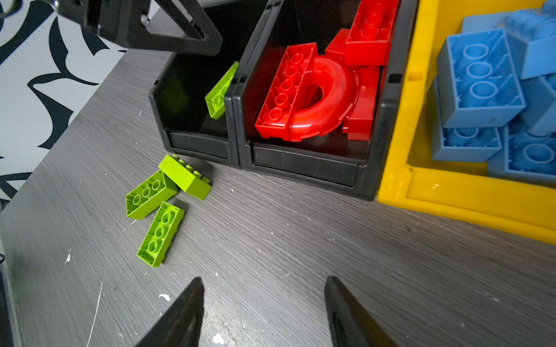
Which direction, left or right, aligns the end effector with the red arch located at <327, 99>? Format: JSON
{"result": "right"}
Looking at this photo, what's the depth of the red arch located at <327, 99>? (Unit: centimeters) Format: JSON
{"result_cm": 17.0}
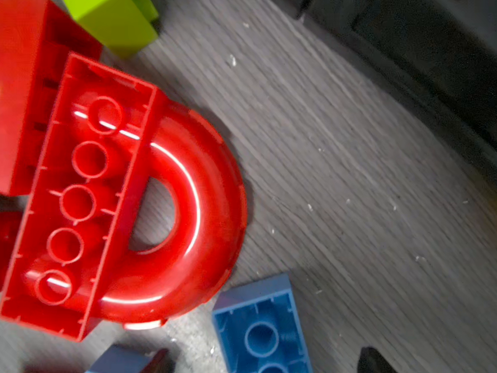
Looking at this photo, what's the depth of the blue lego? (Unit: centimeters) Format: JSON
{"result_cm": 11.0}
